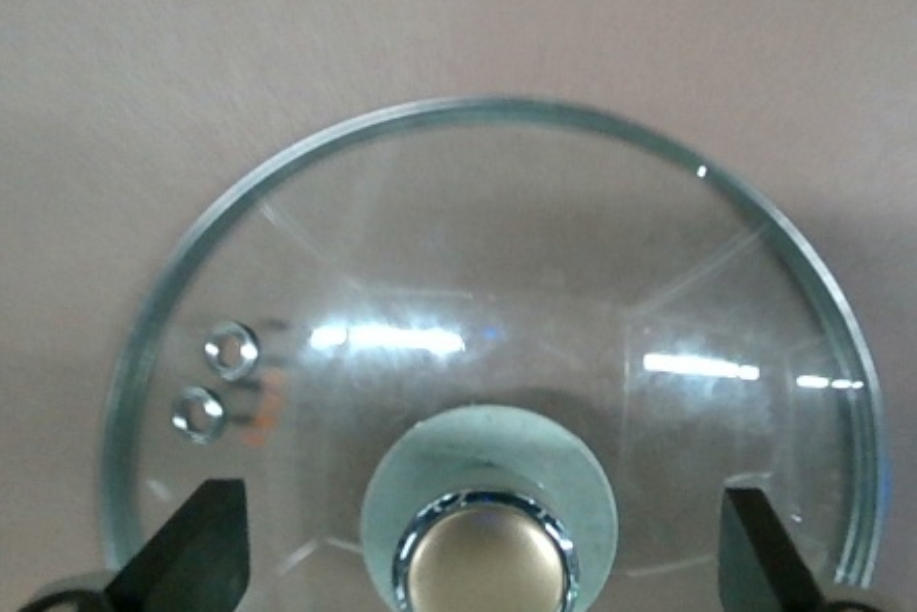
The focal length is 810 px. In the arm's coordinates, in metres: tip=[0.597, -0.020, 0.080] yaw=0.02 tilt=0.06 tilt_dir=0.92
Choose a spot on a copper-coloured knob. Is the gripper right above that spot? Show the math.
Copper-coloured knob: at (484, 573)
Where the gripper would land: (490, 447)
Gap right in the image ≈ -0.001 m
Gap up in the image ≈ -0.024 m
Image right, in the arm's axes = (cos(yaw), sin(yaw)) = (cos(0.02), sin(0.02)) = (1.000, 0.020)
Image up, in the arm's axes = (-sin(yaw), cos(yaw)) = (-0.020, 1.000)
Move = gap right * image right + gap up * image up = -0.001 * (1.000, 0.020) + (-0.024) * (-0.020, 1.000) = (-0.001, -0.024) m
Target = tip + move = (0.597, -0.020) + (-0.001, -0.024) = (0.596, -0.044) m
Distance to move = sqrt((-0.001)^2 + (-0.024)^2) = 0.024 m
Lined up (within 0.02 m)? 0.024 >= 0.02, so no
